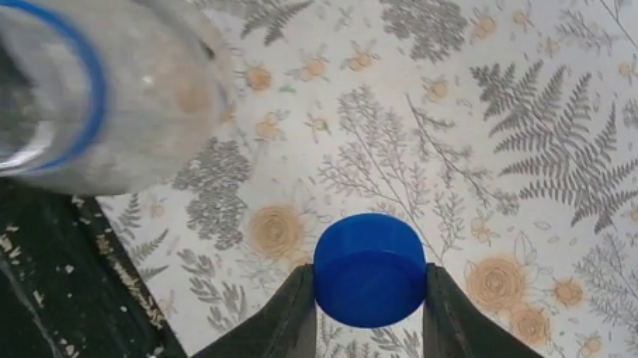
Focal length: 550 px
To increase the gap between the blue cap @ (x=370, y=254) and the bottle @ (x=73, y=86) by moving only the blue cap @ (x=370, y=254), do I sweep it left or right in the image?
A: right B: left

A: right

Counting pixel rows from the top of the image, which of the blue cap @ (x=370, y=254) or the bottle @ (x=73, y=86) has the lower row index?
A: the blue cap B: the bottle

B: the bottle

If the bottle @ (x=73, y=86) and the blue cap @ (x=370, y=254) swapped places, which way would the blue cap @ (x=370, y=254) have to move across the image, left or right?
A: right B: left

B: left

